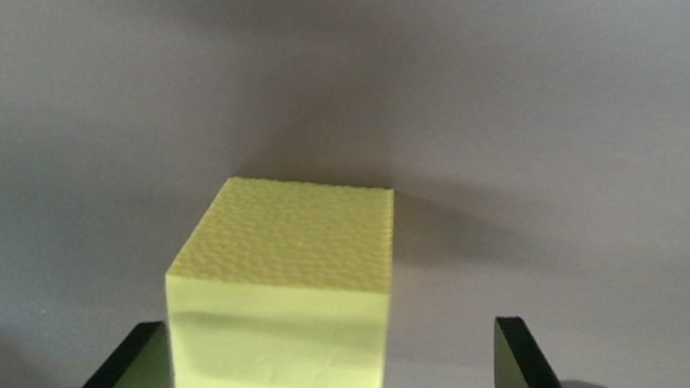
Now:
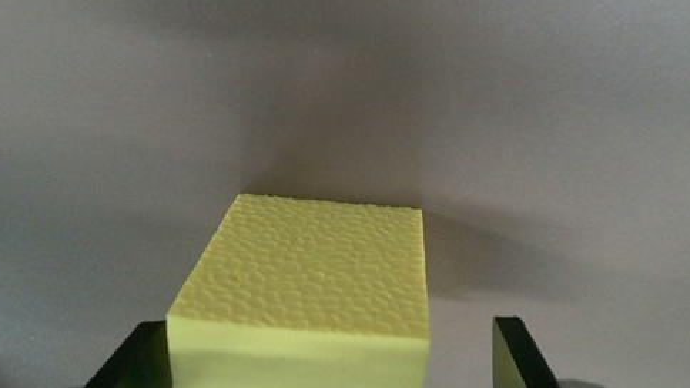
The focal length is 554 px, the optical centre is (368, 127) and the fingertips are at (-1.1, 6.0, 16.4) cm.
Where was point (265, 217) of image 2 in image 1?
[253, 196]
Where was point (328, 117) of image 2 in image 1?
[311, 107]
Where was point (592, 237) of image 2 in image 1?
[572, 216]
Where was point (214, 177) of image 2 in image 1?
[207, 162]
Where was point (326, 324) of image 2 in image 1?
[302, 281]
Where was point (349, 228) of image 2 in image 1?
[327, 206]
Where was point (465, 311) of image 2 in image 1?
[437, 280]
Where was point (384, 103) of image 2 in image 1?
[362, 94]
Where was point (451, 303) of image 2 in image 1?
[423, 273]
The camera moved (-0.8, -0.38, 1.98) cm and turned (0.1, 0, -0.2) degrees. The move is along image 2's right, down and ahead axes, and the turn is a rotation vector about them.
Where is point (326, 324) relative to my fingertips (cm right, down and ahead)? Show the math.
Match in image 1: (302, 281)
Lens distortion: small
Corrected for the turn = (302, 281) rotated by (-0.1, 0, 0.2) degrees = (301, 282)
Shift in y = 282 - 324 = -42 px
Pixels from centre = 282 - 127 = 155 px
Depth = (focal length × move down - pixels from centre × move ahead) / shift = (554 × (-0.38) - 155 × 1.98) / (-42) = (-210.52 - 306.9) / (-42) = -517.42 / (-42) = 12.3 cm
Right of the camera = (x - centre x) × depth / focal length = (326 - 368) × 12.3 / 554 = -0.9 cm
Down from the camera = (y - centre y) × depth / focal length = (324 - 127) × 12.3 / 554 = 4.4 cm
Offset = (right, down, depth) - fingertips = (-0.9, 4.4, 12.3) - (-1.1, 6.0, 16.4) = (0.2, -1.6, -4.1) cm
Between the fingers? no
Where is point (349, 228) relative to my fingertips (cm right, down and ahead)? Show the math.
Match in image 1: (327, 206)
Lens distortion: small
Corrected for the turn = (327, 206) rotated by (-0.1, 0, 0.2) degrees = (327, 207)
Shift in x = 327 - 349 = -22 px
Pixels from centre = 327 - 368 = -41 px
Depth = (focal length × move right - pixels from centre × move ahead) / shift = (554 × (-0.8) - (-41) × 1.98) / (-22) = (-443.2 - (-81.18)) / (-22) = -362.02 / (-22) = 16.5 cm
Right of the camera = (x - centre x) × depth / focal length = (349 - 368) × 16.5 / 554 = -0.6 cm
Down from the camera = (y - centre y) × depth / focal length = (228 - 127) × 16.5 / 554 = 3.0 cm
Offset = (right, down, depth) - fingertips = (-0.6, 3.0, 16.5) - (-1.1, 6.0, 16.4) = (0.5, -3.0, 0.1) cm
Between the fingers? no
